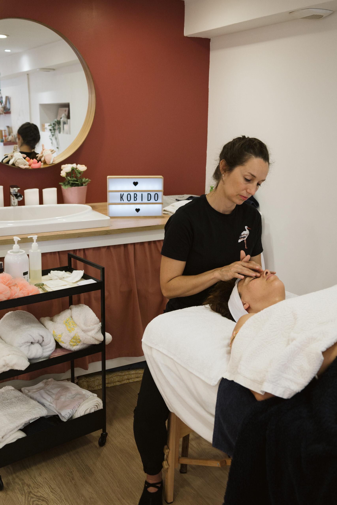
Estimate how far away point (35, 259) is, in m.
1.71
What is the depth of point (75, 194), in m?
2.64
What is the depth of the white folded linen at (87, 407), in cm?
185.1
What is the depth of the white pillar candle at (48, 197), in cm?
257.4
